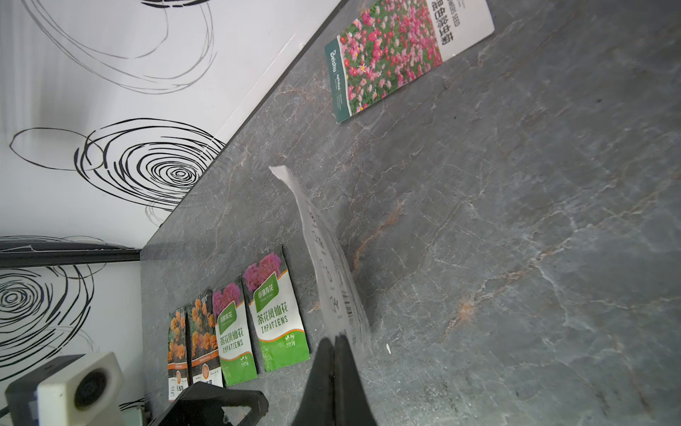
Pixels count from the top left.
Prompt: The red-pink flower packet @ (391, 54) to pixel (359, 53), how far?
Response: roughly 4.7 cm

Prompt: Pixel (519, 398) to pixel (519, 345), how far?
Response: roughly 3.5 cm

Prompt: Pixel (557, 28) to pixel (470, 179), how far?
Response: roughly 11.9 cm

Prompt: Pixel (566, 260) to pixel (356, 25), how far?
Response: roughly 31.5 cm

